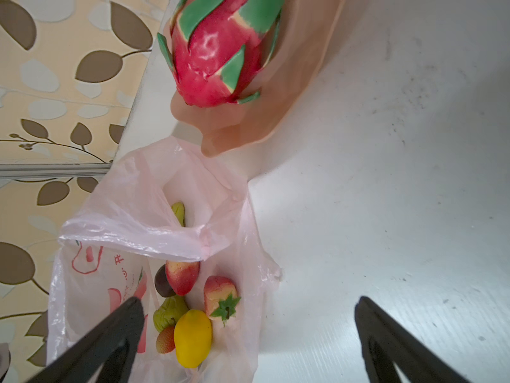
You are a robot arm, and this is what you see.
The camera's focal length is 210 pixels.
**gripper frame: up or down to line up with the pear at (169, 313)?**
down

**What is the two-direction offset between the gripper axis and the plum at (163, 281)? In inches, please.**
left 6.1 in and down 9.3 in

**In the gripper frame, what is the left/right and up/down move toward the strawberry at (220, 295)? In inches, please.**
left 1.5 in and down 7.0 in

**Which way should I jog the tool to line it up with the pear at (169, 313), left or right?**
left

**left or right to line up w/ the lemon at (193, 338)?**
left

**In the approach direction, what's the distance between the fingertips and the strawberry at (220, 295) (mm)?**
145 mm

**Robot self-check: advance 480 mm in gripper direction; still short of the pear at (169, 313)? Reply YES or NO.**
NO

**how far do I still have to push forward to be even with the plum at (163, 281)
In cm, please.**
21.8 cm

